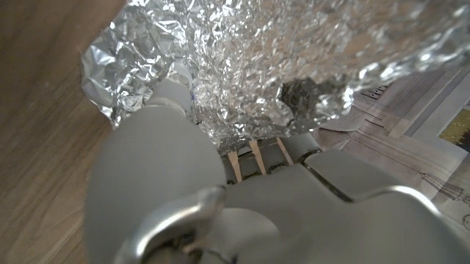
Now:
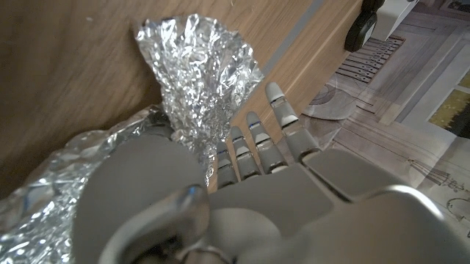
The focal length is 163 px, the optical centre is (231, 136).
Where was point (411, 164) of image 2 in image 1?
[423, 177]
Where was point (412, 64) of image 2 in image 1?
[420, 84]
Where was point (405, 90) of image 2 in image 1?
[413, 107]
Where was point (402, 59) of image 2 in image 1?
[410, 80]
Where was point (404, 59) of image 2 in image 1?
[411, 79]
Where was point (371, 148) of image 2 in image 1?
[381, 160]
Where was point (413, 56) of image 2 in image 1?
[420, 77]
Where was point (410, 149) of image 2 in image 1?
[422, 162]
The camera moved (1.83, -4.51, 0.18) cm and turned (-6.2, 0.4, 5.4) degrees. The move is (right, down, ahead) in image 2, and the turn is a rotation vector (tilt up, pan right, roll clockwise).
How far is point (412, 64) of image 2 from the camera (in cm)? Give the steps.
Match in image 1: (420, 84)
Lens distortion: small, but non-square pixels can throw off triangulation
Depth ~ 37.3 cm
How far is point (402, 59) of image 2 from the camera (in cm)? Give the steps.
Match in image 1: (410, 80)
Lens distortion: small, but non-square pixels can throw off triangulation
Depth ~ 38.6 cm
